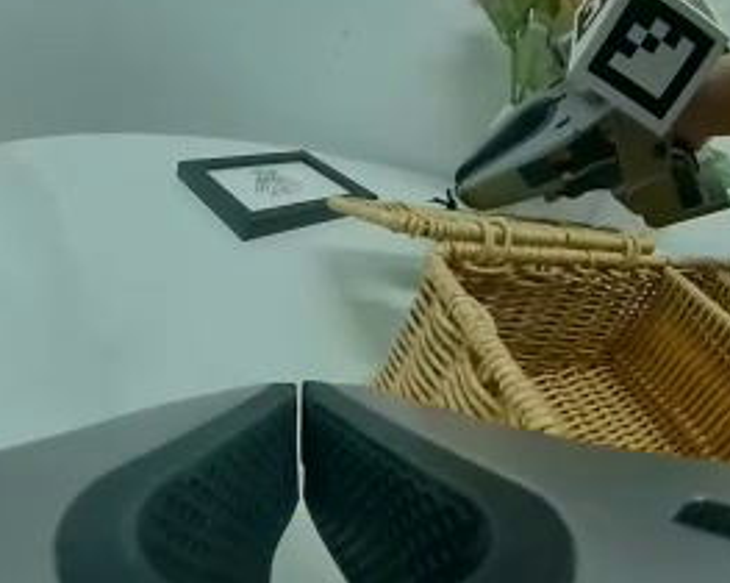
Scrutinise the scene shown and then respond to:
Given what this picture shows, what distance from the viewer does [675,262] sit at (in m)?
0.244

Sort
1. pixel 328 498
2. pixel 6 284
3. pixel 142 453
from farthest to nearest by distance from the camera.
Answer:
pixel 6 284 → pixel 328 498 → pixel 142 453

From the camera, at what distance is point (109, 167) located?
31.0 cm

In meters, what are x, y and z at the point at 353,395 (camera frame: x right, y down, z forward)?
(-0.002, 0.026, 0.107)

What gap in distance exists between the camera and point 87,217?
0.251 m

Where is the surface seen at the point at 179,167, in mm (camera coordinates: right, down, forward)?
(-161, -103, 329)

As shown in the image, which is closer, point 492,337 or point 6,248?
point 492,337

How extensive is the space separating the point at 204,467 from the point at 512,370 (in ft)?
0.295

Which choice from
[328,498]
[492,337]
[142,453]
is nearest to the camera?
[142,453]

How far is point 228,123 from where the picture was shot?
20.84 inches

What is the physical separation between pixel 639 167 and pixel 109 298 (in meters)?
0.314

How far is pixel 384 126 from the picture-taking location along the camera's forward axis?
51.5cm

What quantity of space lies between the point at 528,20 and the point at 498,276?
0.287 metres

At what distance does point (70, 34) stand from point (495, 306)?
69.6cm

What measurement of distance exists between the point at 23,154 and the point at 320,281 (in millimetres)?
290

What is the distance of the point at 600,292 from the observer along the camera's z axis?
230 mm

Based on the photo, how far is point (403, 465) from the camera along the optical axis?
78 millimetres

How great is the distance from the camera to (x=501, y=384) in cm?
12.9

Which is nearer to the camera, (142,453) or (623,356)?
(142,453)

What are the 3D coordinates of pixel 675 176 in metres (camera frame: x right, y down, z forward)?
(0.196, -0.061, 0.232)

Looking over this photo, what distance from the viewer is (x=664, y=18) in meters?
0.159

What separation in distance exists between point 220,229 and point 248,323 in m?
0.097

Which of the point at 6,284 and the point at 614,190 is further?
the point at 614,190
